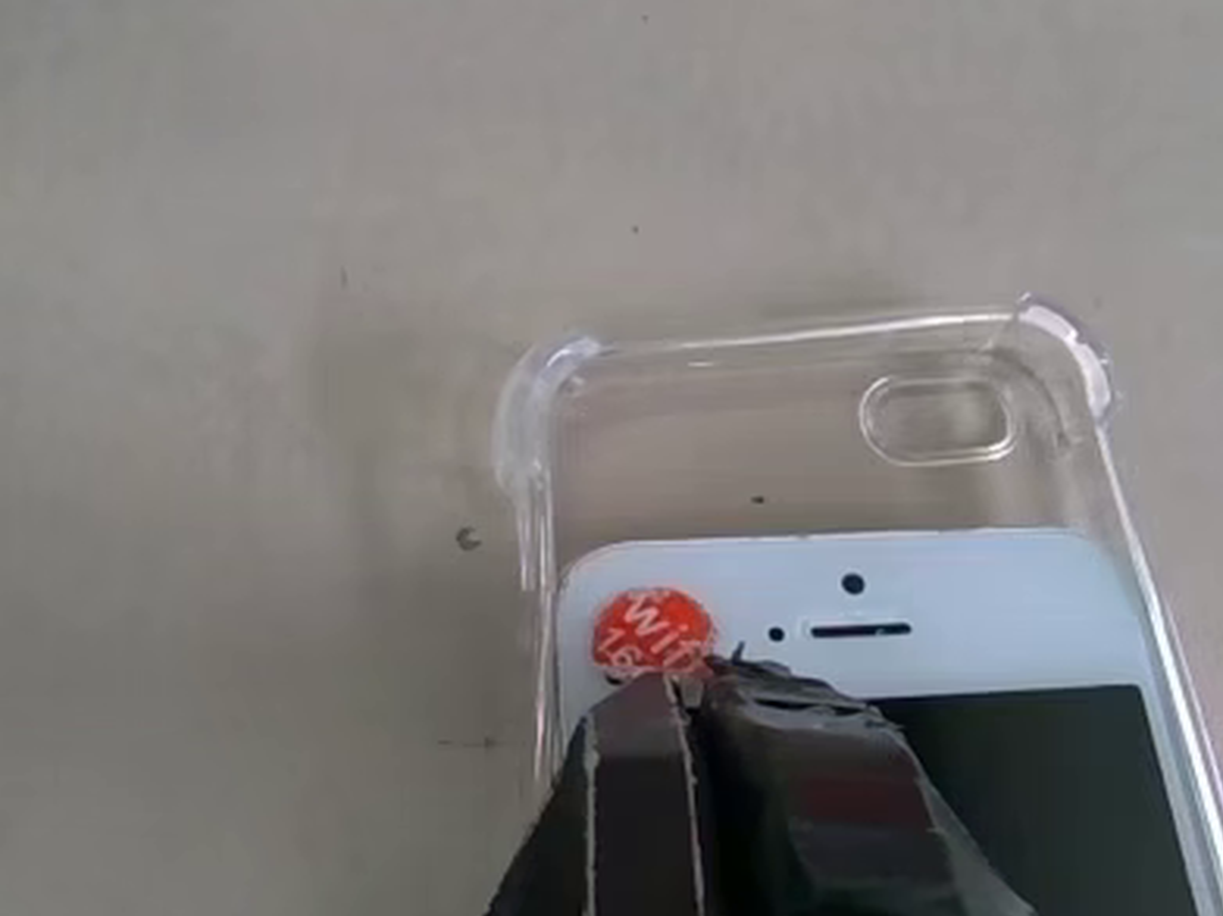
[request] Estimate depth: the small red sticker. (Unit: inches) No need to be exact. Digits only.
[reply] 4
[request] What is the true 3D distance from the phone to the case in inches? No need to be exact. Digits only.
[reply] 1
